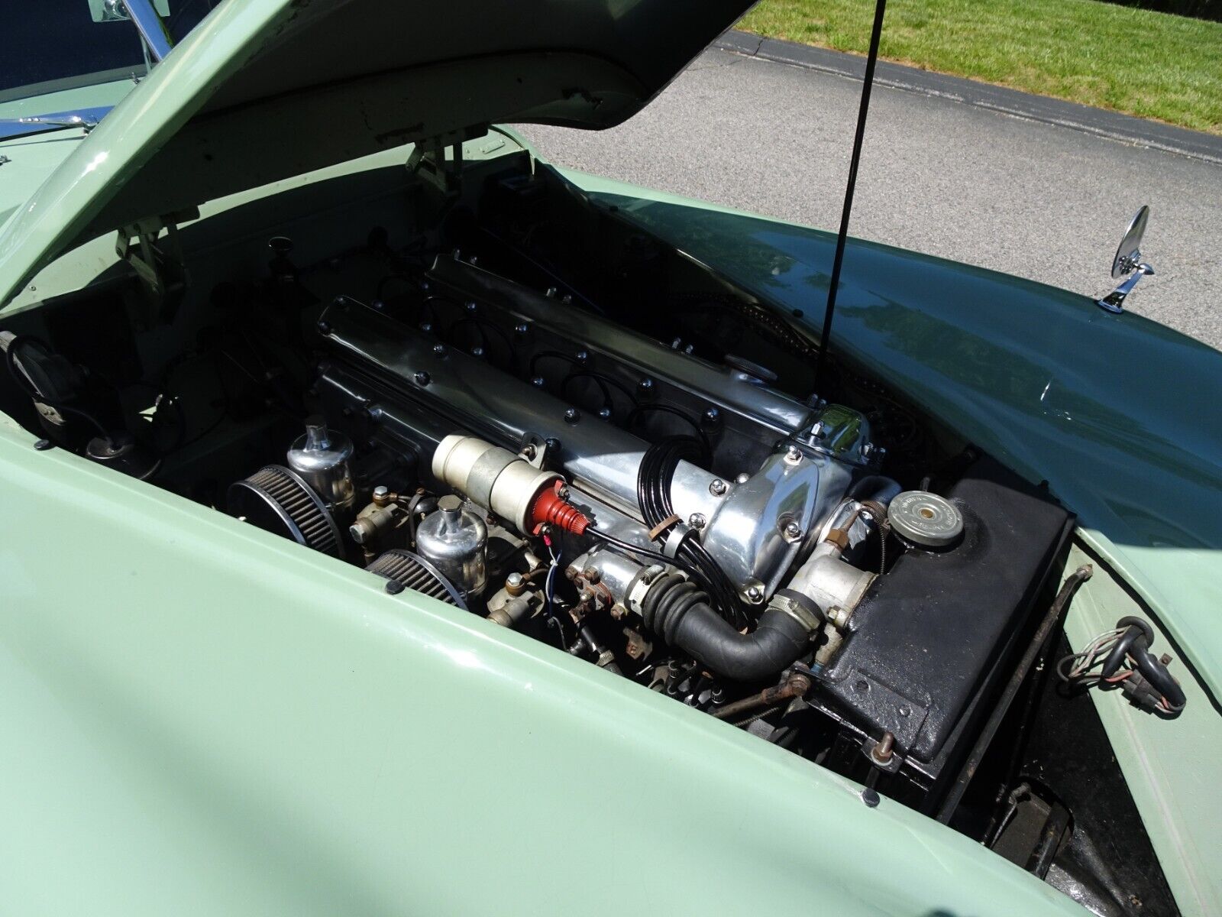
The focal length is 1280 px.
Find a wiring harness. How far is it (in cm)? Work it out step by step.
Location: (1127, 668)
Opposite edges: (1071, 653), (1185, 700)
Apparent size = sqrt((1185 - 1071)^2 + (700 - 653)^2) = 123 px
Physical size: about 13.3 cm
Distance = focal length * physical size / apparent size = 1280 * 13.3 / 123 = 138.4 cm
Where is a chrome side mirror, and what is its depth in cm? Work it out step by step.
Location: (1128, 263)
Opposite edges: (1113, 312), (1146, 205)
Apparent size = sqrt((1146 - 1113)^2 + (312 - 205)^2) = 112 px
Physical size: about 16.7 cm
Distance = focal length * physical size / apparent size = 1280 * 16.7 / 112 = 190.9 cm
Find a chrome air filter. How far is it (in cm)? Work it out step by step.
Location: (285, 509)
Opposite edges: (237, 482), (341, 543)
Apparent size = sqrt((341 - 237)^2 + (543 - 482)^2) = 121 px
Physical size: about 13.7 cm
Distance = focal length * physical size / apparent size = 1280 * 13.7 / 121 = 144.9 cm
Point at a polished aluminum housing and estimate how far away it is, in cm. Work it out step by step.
Location: (598, 446)
Opposite edges: (324, 373), (828, 515)
Apparent size = sqrt((828 - 324)^2 + (515 - 373)^2) = 524 px
Physical size: about 62.2 cm
Distance = focal length * physical size / apparent size = 1280 * 62.2 / 524 = 151.9 cm
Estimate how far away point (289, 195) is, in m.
1.825
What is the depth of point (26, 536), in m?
1.314
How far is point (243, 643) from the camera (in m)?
1.211
